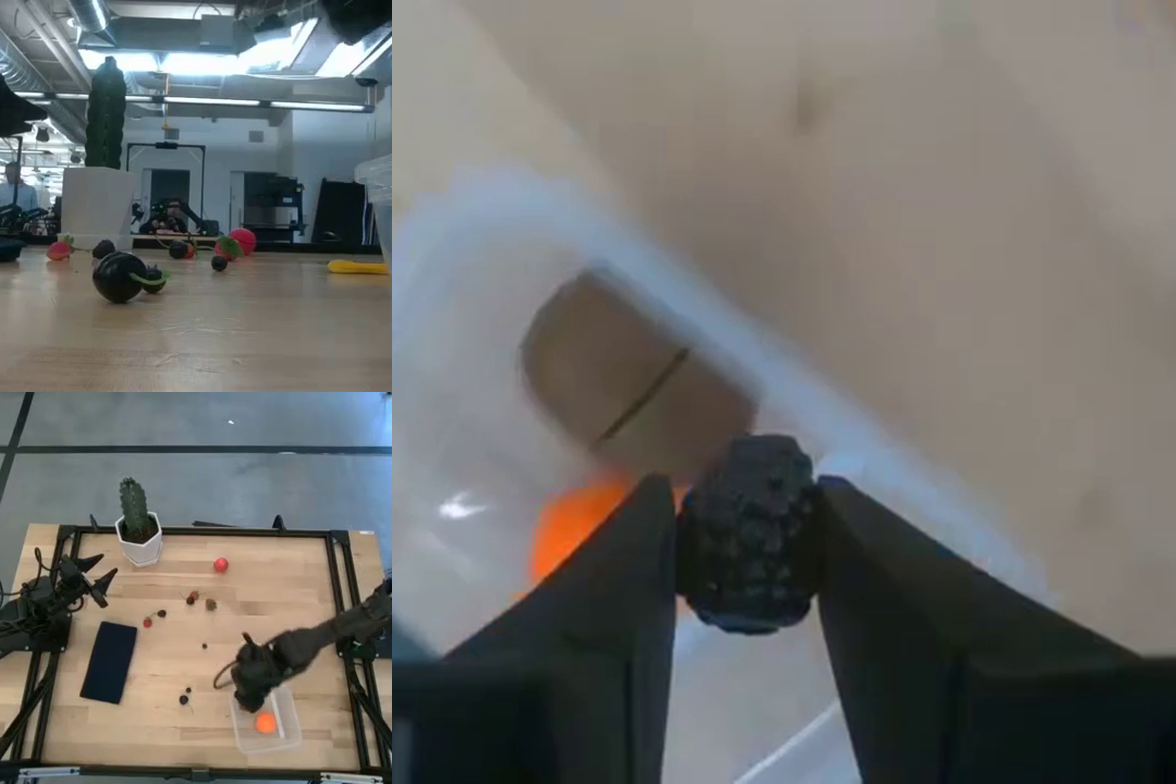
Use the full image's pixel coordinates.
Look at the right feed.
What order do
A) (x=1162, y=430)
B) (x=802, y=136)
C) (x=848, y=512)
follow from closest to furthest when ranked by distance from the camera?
(x=848, y=512) < (x=802, y=136) < (x=1162, y=430)

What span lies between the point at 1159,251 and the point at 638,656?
19.7 cm

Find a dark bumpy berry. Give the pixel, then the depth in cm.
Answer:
(750,530), 10.0 cm

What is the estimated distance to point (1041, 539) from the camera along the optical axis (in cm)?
24.1

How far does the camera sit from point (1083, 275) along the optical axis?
0.211 meters

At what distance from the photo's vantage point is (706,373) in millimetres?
168

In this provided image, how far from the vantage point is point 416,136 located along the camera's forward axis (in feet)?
0.639

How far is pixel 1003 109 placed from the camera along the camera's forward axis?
0.195 meters

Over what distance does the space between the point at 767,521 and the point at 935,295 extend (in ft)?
0.424

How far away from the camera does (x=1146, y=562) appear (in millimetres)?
244

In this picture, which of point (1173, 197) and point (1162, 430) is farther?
point (1162, 430)

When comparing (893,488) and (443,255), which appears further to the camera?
(893,488)

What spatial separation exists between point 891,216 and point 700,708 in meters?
0.194

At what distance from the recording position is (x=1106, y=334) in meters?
0.217

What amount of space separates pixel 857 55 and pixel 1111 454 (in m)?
0.139

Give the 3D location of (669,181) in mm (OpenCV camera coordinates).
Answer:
(-33, -60, 200)

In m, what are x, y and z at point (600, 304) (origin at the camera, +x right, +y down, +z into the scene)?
(-0.044, -0.021, 0.166)

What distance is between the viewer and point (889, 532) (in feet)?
0.272
